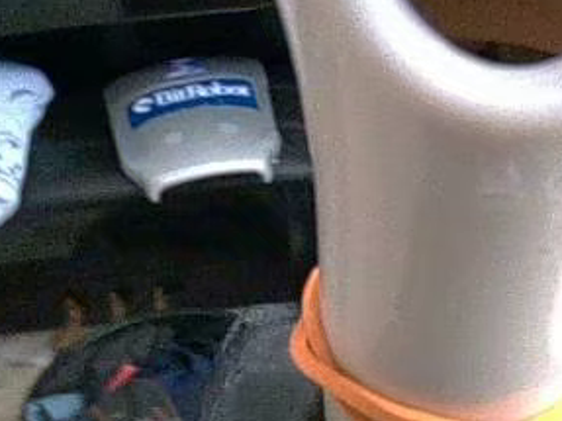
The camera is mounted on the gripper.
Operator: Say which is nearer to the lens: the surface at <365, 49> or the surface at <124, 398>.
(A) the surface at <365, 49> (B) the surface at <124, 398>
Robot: A
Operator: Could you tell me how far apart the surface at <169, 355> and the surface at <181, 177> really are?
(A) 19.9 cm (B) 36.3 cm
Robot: A
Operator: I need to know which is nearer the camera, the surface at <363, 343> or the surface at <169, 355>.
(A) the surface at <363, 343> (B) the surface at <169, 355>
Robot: A
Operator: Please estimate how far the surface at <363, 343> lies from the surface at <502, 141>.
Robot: 1.9 cm.
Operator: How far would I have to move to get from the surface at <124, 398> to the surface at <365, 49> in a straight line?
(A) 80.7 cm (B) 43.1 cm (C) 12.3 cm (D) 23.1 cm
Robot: A
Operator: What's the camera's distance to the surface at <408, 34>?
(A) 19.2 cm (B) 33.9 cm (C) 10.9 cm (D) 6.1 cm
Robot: D
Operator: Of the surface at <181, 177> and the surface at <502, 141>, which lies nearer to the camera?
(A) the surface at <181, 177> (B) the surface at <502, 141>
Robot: B
